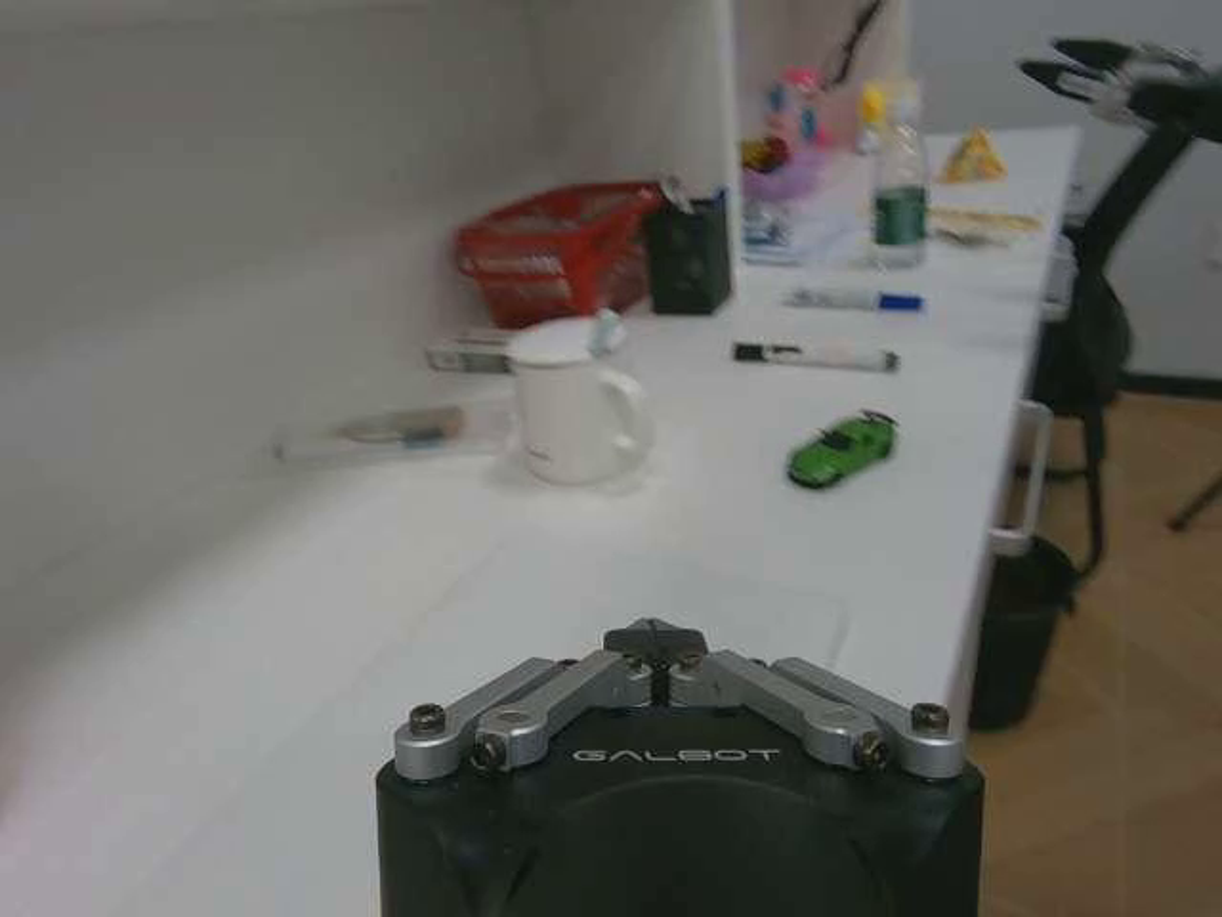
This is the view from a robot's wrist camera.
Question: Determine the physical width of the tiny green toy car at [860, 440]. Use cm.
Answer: 3 centimetres

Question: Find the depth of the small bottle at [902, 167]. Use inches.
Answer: 32 inches

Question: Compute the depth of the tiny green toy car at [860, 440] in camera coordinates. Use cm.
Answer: 49 centimetres

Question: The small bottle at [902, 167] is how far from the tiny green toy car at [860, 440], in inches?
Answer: 18 inches

